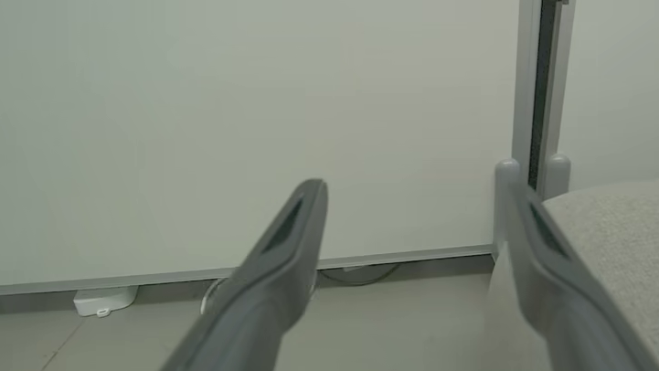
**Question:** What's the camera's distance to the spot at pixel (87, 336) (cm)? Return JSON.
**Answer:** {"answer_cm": 83.4}

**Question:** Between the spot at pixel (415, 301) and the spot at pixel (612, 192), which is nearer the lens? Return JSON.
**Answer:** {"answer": "spot at pixel (612, 192)"}

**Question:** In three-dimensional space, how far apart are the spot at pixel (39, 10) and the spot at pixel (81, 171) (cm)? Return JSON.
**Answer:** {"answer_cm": 22.9}

